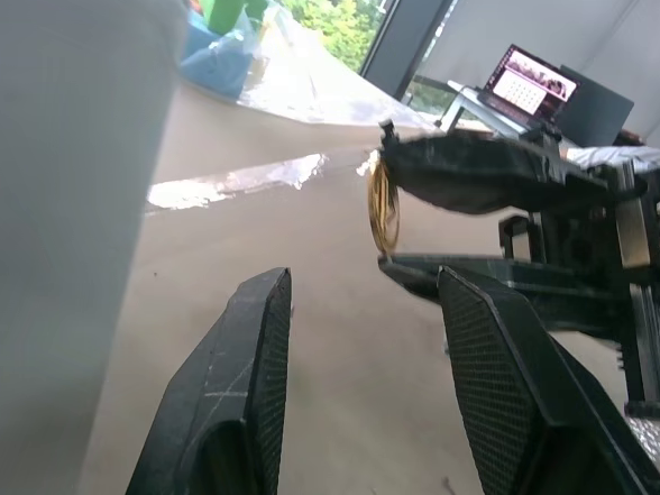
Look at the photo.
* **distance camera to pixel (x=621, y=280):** 5.3 inches
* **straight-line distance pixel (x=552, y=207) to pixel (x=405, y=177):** 2.3 inches
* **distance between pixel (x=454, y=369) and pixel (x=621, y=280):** 2.9 inches
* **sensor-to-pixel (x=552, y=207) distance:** 5.8 inches
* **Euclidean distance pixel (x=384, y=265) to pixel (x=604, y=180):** 3.1 inches
